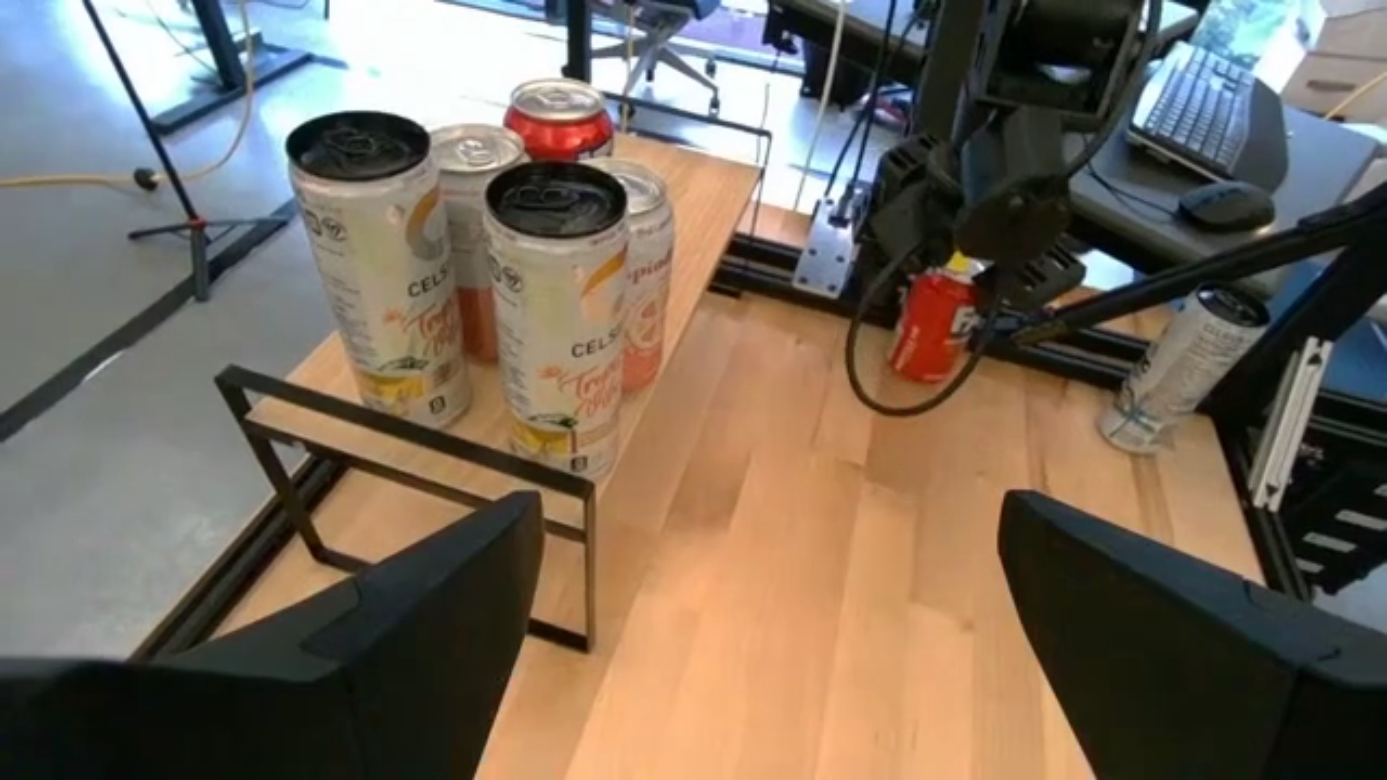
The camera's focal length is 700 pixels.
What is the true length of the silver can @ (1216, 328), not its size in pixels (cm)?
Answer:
About 16.0 centimeters.
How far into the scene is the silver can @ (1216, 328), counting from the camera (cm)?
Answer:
It's roughly 53.2 centimeters from the lens.
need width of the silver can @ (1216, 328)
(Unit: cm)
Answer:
I'd estimate 5.9 centimeters.
